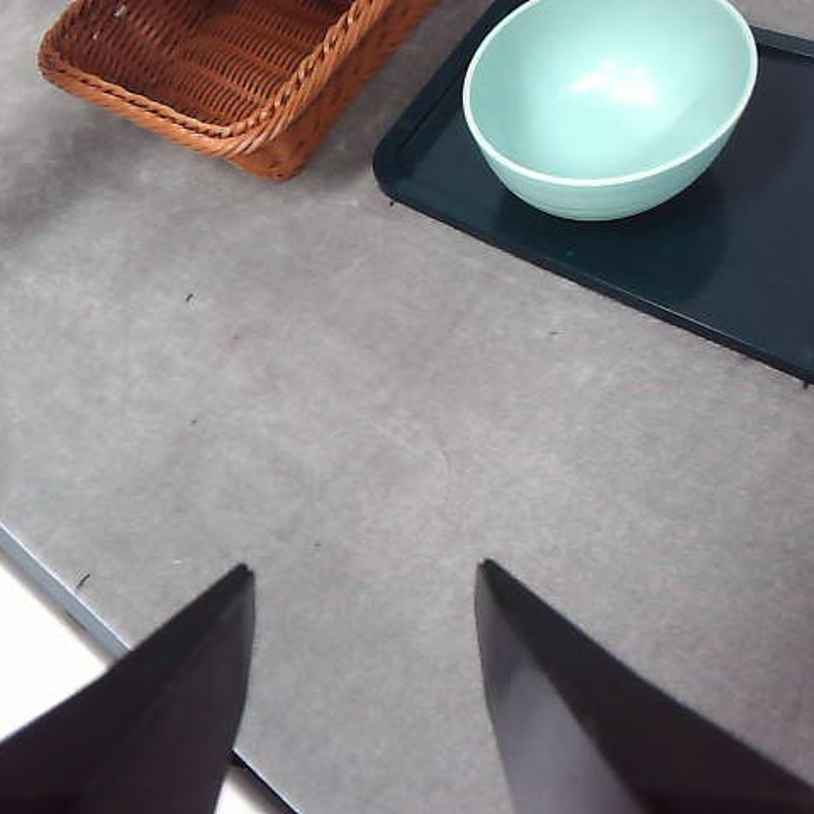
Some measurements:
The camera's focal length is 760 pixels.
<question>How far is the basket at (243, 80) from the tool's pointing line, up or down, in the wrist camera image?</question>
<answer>up 8.7 cm</answer>
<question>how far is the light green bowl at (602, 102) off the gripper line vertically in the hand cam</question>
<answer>up 7.4 cm</answer>
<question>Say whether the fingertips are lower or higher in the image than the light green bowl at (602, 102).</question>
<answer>lower</answer>
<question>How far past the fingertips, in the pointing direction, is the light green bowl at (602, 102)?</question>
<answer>around 30.7 cm</answer>
